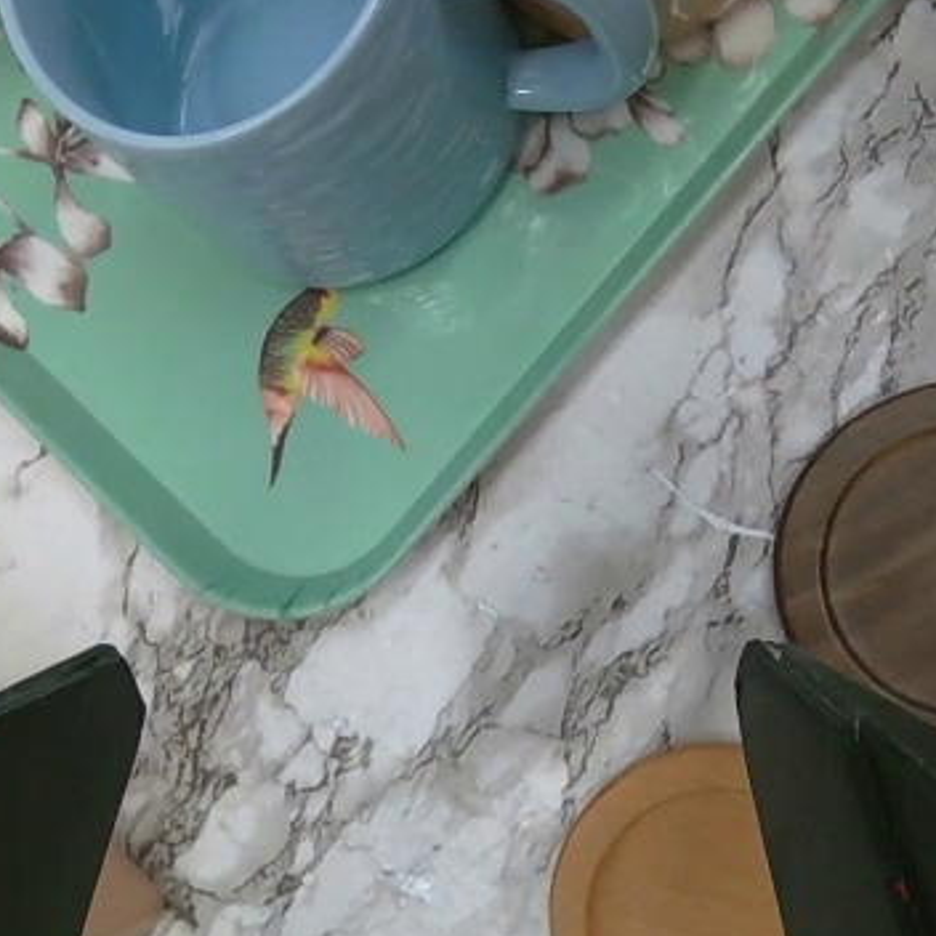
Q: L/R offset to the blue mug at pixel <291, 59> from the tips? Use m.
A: Left 0.046 m.
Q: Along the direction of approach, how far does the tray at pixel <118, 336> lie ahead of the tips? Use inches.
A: About 6.2 in.
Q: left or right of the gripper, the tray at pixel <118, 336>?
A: Left.
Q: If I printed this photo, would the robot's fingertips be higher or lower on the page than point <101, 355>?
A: Lower.
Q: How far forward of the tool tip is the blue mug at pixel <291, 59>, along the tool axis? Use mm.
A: About 208 mm.
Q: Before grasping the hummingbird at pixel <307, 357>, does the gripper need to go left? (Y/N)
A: Y.
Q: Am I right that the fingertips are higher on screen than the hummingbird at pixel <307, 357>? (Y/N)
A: N.
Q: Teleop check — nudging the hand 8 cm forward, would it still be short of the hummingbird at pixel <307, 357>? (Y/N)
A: Y.
